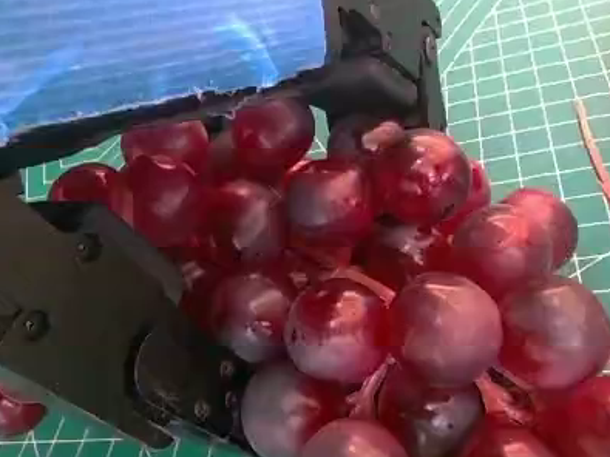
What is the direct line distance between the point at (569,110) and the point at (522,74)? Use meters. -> Close to 0.024 meters.
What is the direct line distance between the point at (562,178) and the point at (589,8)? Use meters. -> Close to 0.078 meters.
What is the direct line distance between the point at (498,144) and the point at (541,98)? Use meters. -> Close to 0.021 meters.
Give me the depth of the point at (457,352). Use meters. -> I'd say 0.079 meters.
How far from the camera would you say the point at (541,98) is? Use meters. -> About 0.168 meters from the camera.
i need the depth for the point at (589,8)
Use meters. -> Estimated at 0.188 meters.
